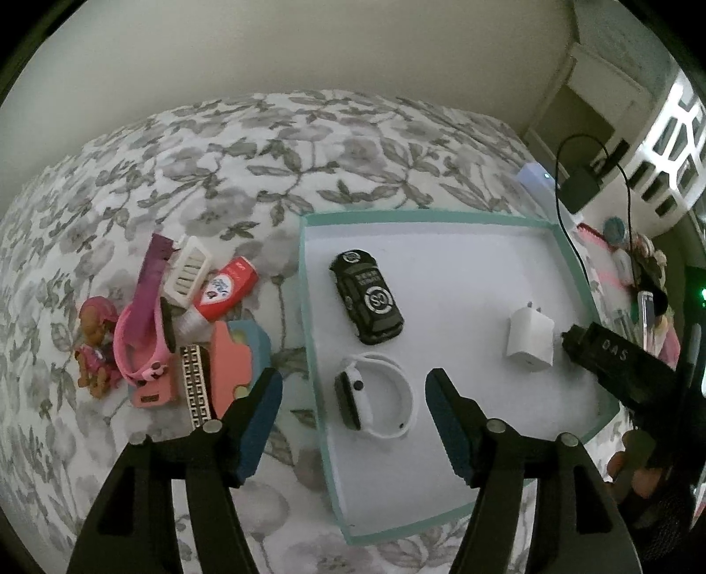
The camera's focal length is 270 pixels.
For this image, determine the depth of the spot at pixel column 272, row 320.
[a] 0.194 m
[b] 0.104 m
a
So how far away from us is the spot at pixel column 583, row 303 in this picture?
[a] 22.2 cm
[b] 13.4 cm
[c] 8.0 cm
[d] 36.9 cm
a
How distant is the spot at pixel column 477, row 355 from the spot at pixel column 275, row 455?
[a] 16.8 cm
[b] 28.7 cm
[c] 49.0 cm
a
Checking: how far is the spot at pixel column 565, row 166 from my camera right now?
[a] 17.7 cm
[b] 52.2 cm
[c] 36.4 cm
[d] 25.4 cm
c
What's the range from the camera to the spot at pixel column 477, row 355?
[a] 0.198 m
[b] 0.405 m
a
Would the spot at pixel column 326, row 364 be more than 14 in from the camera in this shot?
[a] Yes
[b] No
b
